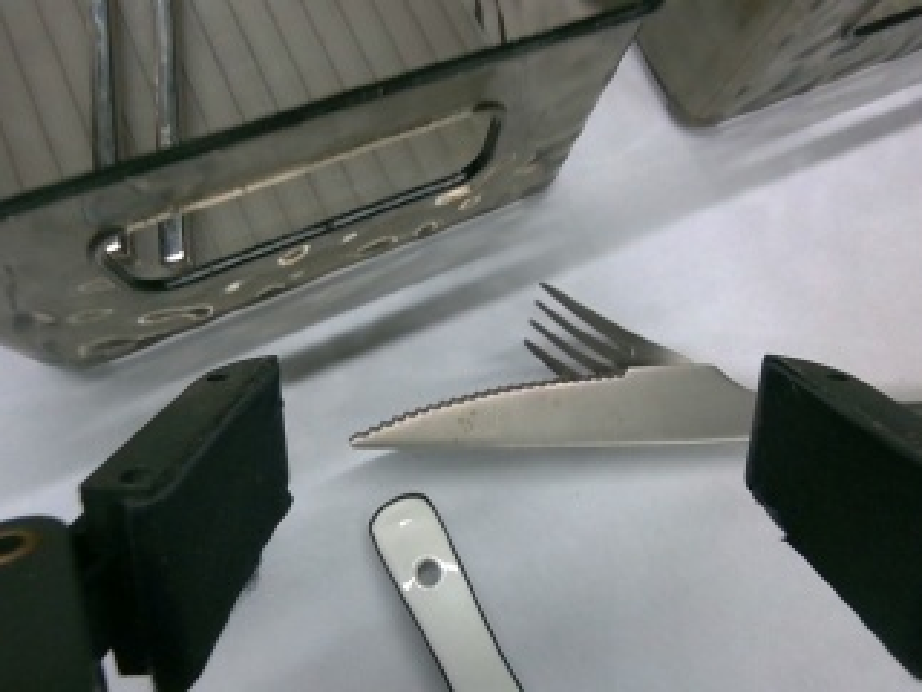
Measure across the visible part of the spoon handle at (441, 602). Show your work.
Actual size ≈ 1.6 cm
Edges: (414, 616), (471, 588)
Size in pixels = √((471 - 414)² + (616 - 588)²) = 64 px
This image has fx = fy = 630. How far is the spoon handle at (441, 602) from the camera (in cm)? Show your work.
Depth = focal length · actual size / size in pixels = 630 · 1.6 / 64 = 15.8 cm
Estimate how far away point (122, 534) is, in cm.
6.2
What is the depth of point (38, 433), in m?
0.154
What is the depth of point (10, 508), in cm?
14.9
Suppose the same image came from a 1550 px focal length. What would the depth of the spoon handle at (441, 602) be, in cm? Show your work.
Depth = focal length · actual size / size in pixels = 1550 · 1.6 / 64 = 38.8 cm
